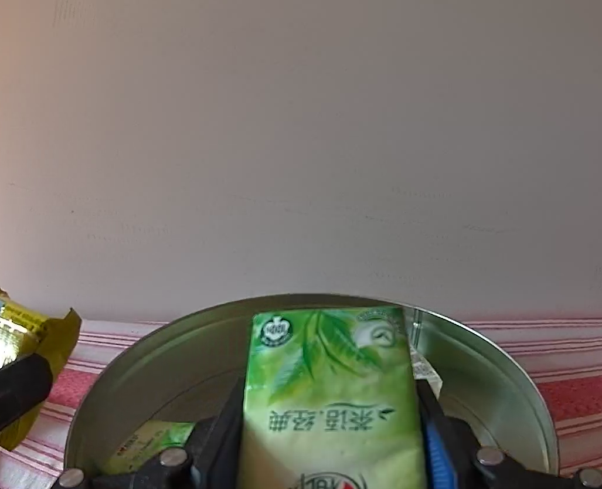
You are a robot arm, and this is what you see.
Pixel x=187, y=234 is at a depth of 372 millimeters.
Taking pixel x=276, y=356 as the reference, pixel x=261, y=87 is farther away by 222 millimeters.
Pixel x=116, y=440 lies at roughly 170 millimeters from the camera.
